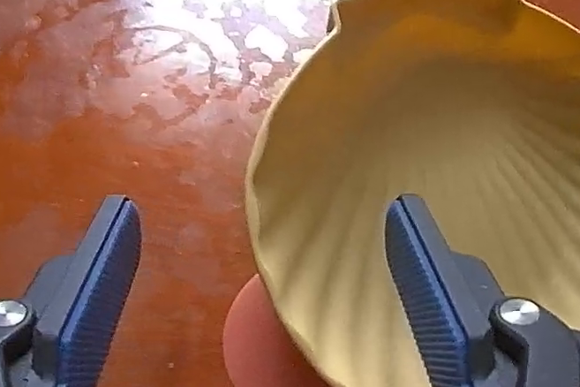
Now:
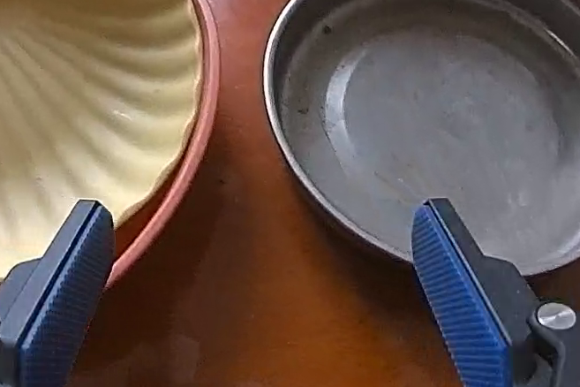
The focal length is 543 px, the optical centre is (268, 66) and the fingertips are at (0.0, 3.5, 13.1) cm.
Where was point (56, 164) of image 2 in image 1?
[553, 298]
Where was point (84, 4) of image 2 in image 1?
[564, 123]
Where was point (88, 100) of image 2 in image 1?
[571, 231]
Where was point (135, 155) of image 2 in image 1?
out of view
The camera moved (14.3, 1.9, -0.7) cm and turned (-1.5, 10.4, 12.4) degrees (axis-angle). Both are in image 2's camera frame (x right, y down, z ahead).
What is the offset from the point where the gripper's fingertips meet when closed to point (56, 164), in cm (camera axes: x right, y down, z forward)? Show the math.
Match in image 1: (553, 298)
Lens distortion: too large to triangulate
Depth by eye ≈ 16.3 cm
Right of the camera ≈ -6.8 cm
Down from the camera ≈ 3.2 cm
From the fingertips = (right, down, depth) − fingertips = (-6.8, 3.2, 16.3) − (0.0, 3.5, 13.1) = (-6.8, -0.3, 3.2) cm
Is that point where the fingertips would close? no
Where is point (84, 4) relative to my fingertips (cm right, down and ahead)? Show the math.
Match in image 1: (564, 123)
Lens distortion: too large to triangulate
Depth by eye ≈ 19.6 cm
Right of the camera ≈ -7.0 cm
Down from the camera ≈ -2.3 cm
From the fingertips = (right, down, depth) − fingertips = (-7.0, -2.3, 19.6) − (0.0, 3.5, 13.1) = (-7.0, -5.8, 6.5) cm
Is that point where the fingertips would close? no
